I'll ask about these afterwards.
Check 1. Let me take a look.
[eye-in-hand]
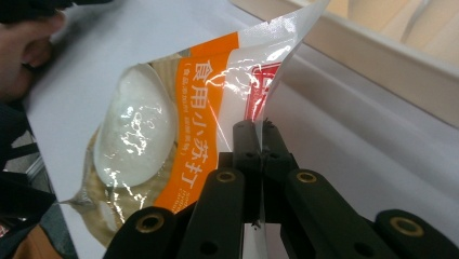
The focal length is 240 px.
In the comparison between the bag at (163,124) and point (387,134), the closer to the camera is point (387,134).
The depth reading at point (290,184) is 7.0 centimetres.
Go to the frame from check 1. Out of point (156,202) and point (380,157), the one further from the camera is point (156,202).
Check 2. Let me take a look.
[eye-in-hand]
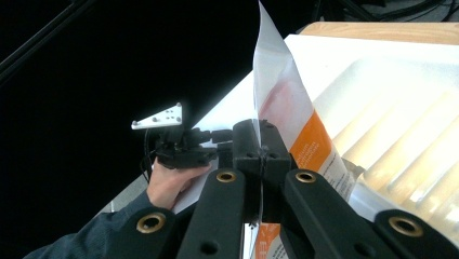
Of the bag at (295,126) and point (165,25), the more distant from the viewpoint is point (165,25).
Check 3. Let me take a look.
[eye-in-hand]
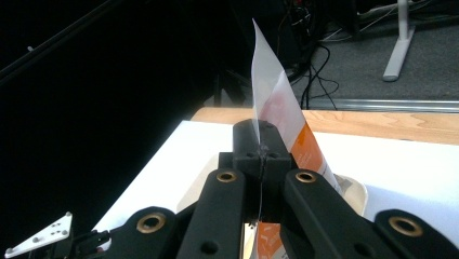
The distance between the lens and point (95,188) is 110.6 centimetres.
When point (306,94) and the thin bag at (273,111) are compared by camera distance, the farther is point (306,94).
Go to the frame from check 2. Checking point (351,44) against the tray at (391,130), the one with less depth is the tray at (391,130).
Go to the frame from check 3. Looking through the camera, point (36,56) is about 92.1 centimetres away.
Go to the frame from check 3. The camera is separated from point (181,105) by 145.2 centimetres.
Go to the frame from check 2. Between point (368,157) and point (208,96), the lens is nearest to point (368,157).
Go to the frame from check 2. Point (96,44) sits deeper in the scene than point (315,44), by 40.2 centimetres.
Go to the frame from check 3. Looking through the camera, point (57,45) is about 95.8 centimetres away.
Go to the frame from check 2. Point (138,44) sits 98.8 centimetres from the camera.
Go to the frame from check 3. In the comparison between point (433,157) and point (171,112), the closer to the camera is point (433,157).
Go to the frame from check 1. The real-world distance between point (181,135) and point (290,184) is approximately 9.7 centimetres.
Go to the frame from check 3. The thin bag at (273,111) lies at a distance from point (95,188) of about 121.4 centimetres.
